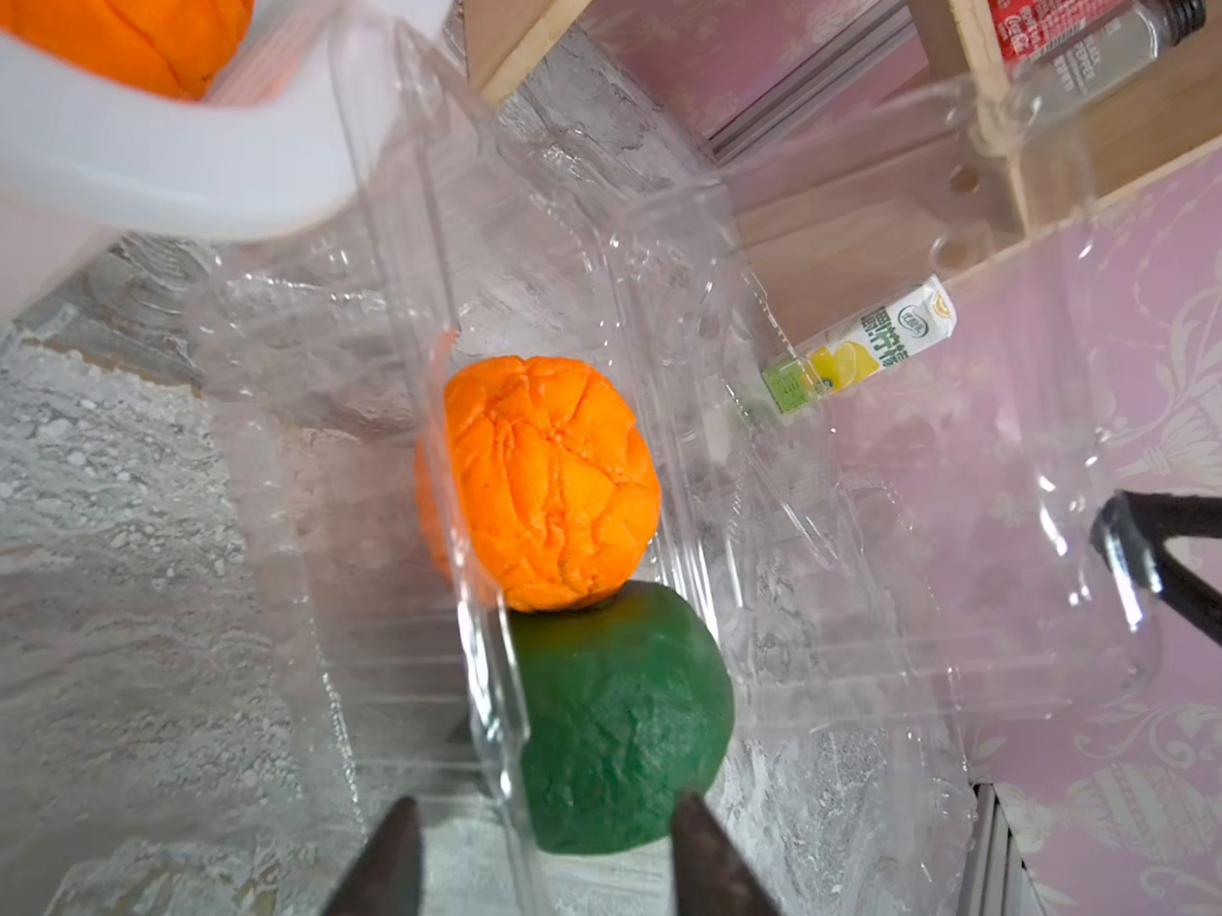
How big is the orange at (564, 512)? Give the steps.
Actual size ≈ 6.2 cm
Edges: (519, 358), (591, 603)
Size in pixels = sqrt((591 - 519)^2 + (603 - 358)^2) = 255 px
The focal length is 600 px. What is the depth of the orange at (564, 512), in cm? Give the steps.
Depth = focal length * actual size / size in pixels = 600 * 6.2 / 255 = 14.6 cm
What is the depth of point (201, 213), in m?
0.060
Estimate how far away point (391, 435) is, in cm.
20.5
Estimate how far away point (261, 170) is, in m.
0.067
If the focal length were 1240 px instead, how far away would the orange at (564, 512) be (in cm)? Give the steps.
Depth = focal length * actual size / size in pixels = 1240 * 6.2 / 255 = 30.1 cm
